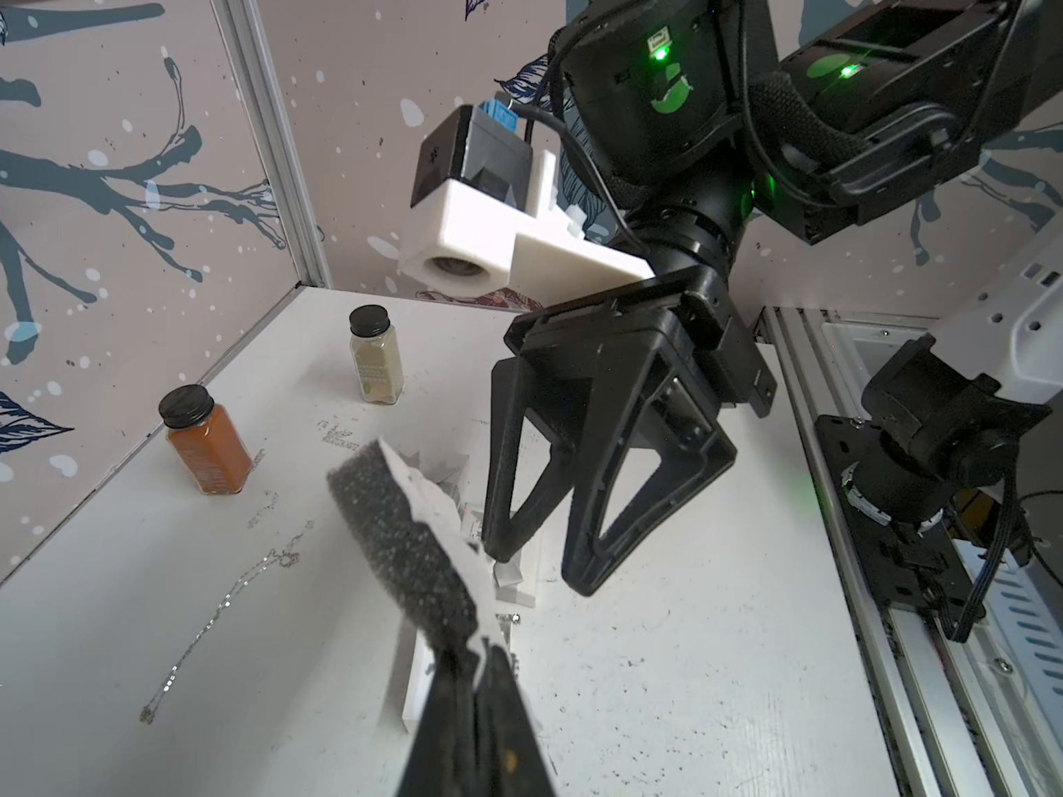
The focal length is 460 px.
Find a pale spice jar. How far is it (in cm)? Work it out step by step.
Position in the image: (374, 347)
Edges: (366, 305), (385, 404)
Size in pixels = √((385 − 366)² + (404 − 305)²) = 101 px
Real size ≈ 11.2 cm
Distance from the camera = focal length × real size ÷ size in pixels = 460 × 11.2 ÷ 101 = 51.0 cm
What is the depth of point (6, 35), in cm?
40.4
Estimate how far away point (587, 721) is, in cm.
31.9
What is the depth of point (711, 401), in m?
0.166
